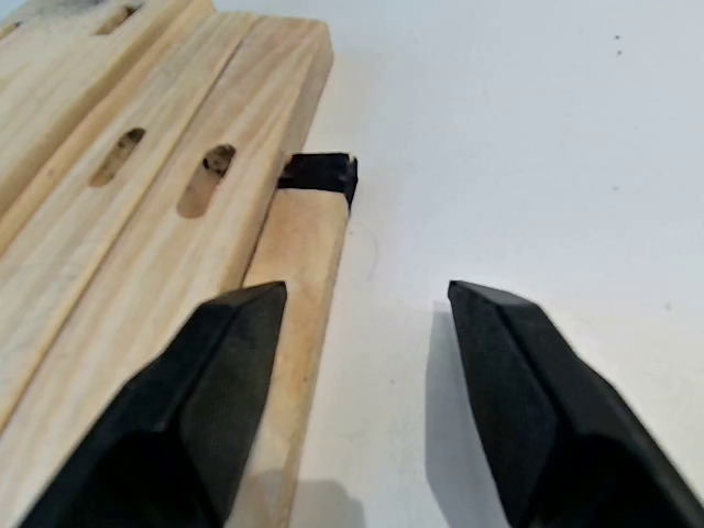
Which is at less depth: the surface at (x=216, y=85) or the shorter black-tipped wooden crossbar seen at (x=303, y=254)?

shorter black-tipped wooden crossbar seen at (x=303, y=254)

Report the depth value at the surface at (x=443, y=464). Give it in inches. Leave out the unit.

3.2

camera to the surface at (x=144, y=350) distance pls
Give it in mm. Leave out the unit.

86

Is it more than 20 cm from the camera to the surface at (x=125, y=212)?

Nope

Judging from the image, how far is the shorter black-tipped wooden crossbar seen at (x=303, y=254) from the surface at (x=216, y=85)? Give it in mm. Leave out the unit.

88

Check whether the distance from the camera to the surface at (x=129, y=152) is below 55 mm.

Nope

